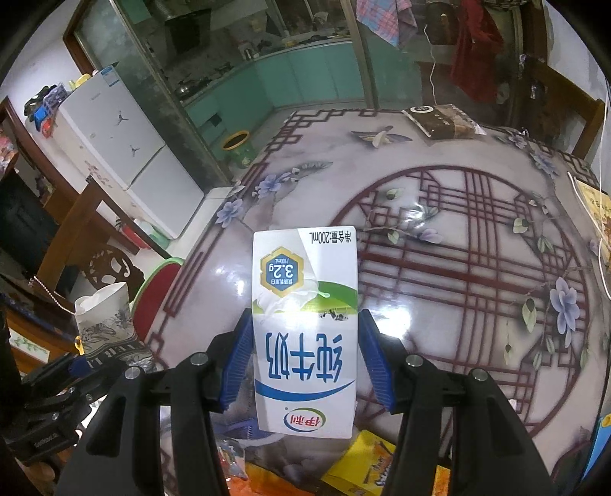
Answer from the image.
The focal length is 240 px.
What's the distance from my viewpoint to the white milk carton at (x=304, y=328) in centimeters?
Answer:
10.4
Is it the case that the surface at (x=260, y=353) lies farther from the camera than the dark packet at (x=443, y=120)? (yes/no)
Answer:
no
quick q: the surface at (x=283, y=274) farther from cam than the surface at (x=383, y=414)? (yes/no)
Answer:
no
The surface at (x=233, y=173) and the surface at (x=255, y=118): how much farther off is the second one in centimeters?
Answer:
29.9
